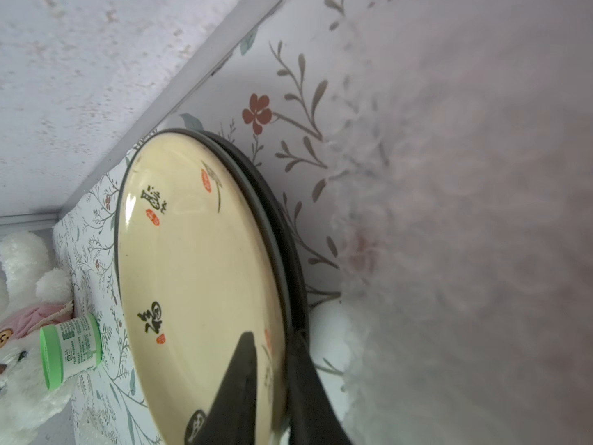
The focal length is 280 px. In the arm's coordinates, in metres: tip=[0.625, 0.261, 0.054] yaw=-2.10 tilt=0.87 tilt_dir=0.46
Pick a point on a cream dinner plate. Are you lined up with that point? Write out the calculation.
Cream dinner plate: at (193, 264)
Going straight down, the gripper lands at: (319, 323)
Gap right in the picture: about -0.071 m
Gap up in the picture: about 0.013 m
Picture right, in the arm's axes = (cos(yaw), sin(yaw)) = (cos(-2.10), sin(-2.10)) = (-0.505, -0.863)
Picture up, in the arm's axes = (-sin(yaw), cos(yaw)) = (0.863, -0.505)
Move = gap right * picture right + gap up * picture up = -0.071 * (-0.505, -0.863) + 0.013 * (0.863, -0.505) = (0.047, 0.055) m
Goal = tip + move = (0.625, 0.261) + (0.047, 0.055) = (0.672, 0.316) m
Length of the move = sqrt(0.047^2 + 0.055^2) = 0.072 m
Lined up (within 0.02 m)? 0.072 >= 0.02, so no
